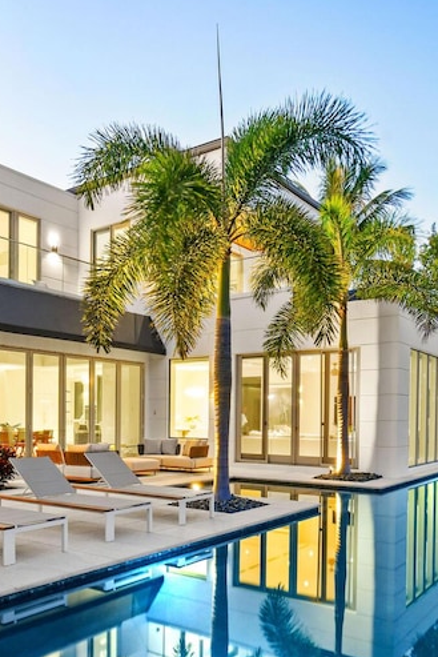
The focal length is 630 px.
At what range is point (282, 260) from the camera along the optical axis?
11.1m

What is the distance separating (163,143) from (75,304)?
663cm

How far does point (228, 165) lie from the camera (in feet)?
36.4

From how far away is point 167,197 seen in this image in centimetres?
982

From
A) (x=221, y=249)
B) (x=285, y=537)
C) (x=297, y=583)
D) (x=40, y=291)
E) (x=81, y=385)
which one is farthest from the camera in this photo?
(x=81, y=385)

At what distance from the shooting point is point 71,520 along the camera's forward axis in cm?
912

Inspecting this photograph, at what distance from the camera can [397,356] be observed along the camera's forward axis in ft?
55.1

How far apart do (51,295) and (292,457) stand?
8.12m

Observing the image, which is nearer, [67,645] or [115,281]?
[67,645]

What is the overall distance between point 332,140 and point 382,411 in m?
8.02

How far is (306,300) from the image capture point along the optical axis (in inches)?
444

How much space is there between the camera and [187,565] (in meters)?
7.44

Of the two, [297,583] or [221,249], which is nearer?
[297,583]

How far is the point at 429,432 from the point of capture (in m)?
20.0

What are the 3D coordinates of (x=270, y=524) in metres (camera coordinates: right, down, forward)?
(0.82, 3.08, 9.78)

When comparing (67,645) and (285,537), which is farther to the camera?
(285,537)

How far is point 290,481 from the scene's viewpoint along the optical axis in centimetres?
1488

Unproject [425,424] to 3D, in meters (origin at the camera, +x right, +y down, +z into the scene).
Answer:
(6.26, 2.95, 19.49)

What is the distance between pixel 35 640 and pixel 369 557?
15.8 feet

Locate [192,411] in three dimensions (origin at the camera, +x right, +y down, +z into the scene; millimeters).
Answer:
(-861, 2656, 20099)

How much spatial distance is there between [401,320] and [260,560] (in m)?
10.6

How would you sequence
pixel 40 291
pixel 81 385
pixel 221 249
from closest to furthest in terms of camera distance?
pixel 221 249 → pixel 40 291 → pixel 81 385

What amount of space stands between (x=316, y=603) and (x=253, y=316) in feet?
43.2
